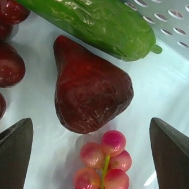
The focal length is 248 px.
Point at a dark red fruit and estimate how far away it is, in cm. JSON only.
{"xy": [90, 90], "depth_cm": 12.9}
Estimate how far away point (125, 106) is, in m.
0.145
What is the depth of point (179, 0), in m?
0.111
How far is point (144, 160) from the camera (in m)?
0.204
